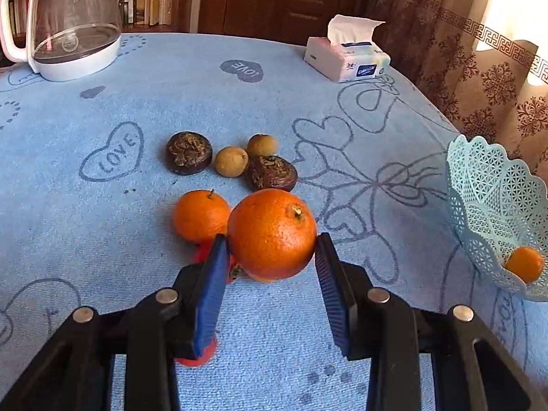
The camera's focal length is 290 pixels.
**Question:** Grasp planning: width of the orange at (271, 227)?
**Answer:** approximately 3.6 cm

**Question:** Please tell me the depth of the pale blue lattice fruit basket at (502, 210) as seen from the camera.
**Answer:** approximately 27.2 cm

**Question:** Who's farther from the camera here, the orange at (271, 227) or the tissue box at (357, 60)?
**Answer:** the tissue box

